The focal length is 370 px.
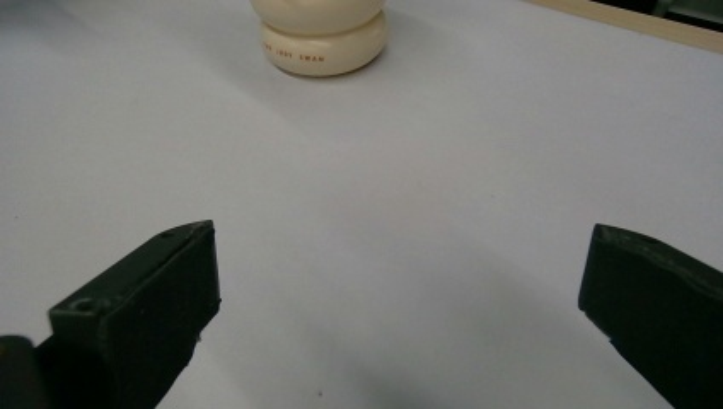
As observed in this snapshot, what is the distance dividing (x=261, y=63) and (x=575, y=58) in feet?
0.830

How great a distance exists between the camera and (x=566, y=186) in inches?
8.24

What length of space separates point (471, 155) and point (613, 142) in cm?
9.2

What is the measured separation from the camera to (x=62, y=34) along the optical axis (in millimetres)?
346

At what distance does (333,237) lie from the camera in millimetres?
194

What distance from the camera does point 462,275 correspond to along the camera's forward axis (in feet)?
0.580

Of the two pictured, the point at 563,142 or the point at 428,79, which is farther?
the point at 428,79

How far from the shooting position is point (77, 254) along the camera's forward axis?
19.3cm

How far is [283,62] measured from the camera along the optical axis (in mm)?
274

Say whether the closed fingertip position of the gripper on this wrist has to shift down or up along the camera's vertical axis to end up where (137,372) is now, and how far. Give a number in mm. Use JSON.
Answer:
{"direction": "down", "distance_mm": 20}

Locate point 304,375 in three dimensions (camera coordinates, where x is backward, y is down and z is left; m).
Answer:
(-0.151, 0.070, 0.023)

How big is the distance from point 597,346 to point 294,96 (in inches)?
9.31

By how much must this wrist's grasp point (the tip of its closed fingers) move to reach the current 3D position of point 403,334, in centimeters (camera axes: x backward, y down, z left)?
(-4.8, 4.8, -1.0)

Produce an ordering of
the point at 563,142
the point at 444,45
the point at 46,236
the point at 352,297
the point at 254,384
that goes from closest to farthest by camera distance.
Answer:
the point at 254,384 → the point at 352,297 → the point at 46,236 → the point at 563,142 → the point at 444,45

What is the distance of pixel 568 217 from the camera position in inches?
7.71

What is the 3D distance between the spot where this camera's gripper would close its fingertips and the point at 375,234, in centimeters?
8.2

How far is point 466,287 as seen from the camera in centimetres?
17.3

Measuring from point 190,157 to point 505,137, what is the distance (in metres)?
0.203

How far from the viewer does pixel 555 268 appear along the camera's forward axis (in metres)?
0.177

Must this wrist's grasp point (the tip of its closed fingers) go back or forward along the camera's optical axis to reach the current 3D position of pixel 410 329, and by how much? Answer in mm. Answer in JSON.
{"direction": "forward", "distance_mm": 49}

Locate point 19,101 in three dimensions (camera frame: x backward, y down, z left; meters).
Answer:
(-0.281, -0.080, 0.260)

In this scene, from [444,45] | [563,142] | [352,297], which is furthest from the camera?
[444,45]

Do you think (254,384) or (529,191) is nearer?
(254,384)

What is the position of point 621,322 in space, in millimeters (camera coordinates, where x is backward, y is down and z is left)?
(-75, 24, -53)

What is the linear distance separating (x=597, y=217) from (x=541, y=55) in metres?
0.166

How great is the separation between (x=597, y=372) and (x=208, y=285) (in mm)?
151

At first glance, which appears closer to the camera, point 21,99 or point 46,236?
point 46,236
